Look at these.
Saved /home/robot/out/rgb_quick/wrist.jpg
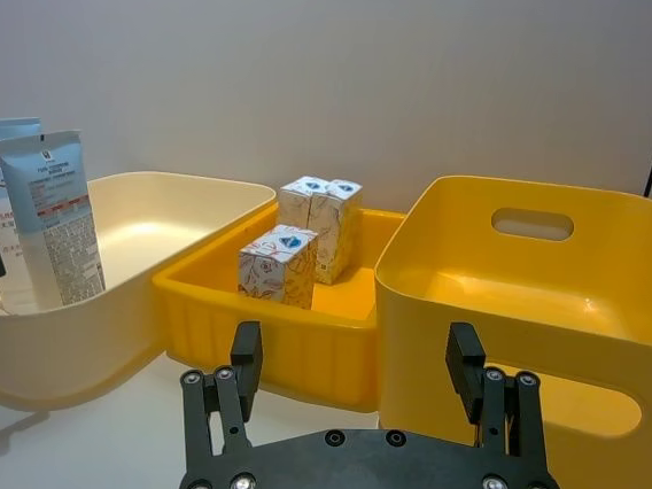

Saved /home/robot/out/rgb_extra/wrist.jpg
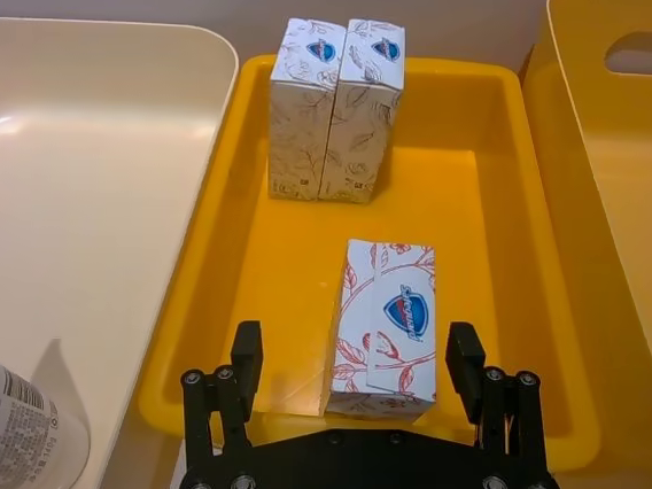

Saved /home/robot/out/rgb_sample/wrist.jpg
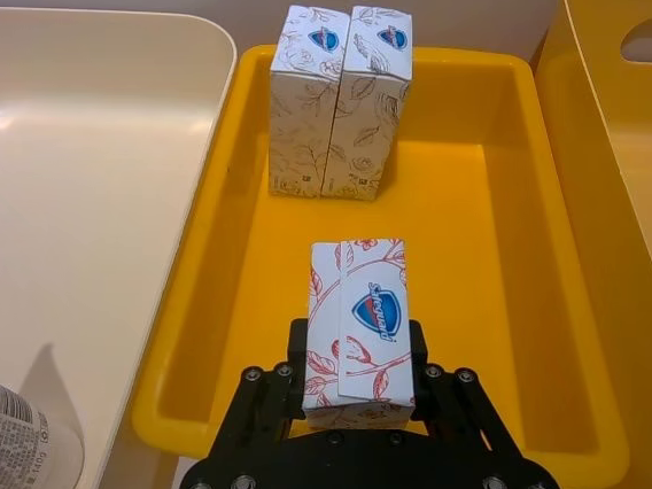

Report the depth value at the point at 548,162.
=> roughly 0.232 metres
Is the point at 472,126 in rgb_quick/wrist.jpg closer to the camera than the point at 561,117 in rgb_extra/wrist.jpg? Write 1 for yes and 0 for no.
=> 0
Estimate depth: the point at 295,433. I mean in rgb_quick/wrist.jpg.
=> roughly 0.300 metres
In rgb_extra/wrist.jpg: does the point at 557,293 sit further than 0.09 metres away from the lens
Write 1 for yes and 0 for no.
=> 1
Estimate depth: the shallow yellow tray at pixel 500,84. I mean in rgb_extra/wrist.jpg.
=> roughly 0.293 metres
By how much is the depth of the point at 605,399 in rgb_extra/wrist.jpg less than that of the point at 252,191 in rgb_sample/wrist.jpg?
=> 0.123 metres
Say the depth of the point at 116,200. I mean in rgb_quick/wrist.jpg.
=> roughly 0.607 metres
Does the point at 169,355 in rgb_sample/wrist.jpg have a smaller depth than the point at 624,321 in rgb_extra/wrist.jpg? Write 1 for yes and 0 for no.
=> 0
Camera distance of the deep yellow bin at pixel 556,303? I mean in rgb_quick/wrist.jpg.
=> roughly 0.466 metres
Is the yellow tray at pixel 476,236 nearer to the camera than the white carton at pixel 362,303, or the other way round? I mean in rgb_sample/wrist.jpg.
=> the white carton
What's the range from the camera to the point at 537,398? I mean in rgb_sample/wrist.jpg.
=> roughly 0.210 metres
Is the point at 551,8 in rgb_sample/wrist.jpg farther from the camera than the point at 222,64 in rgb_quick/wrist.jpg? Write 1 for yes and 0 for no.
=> 0
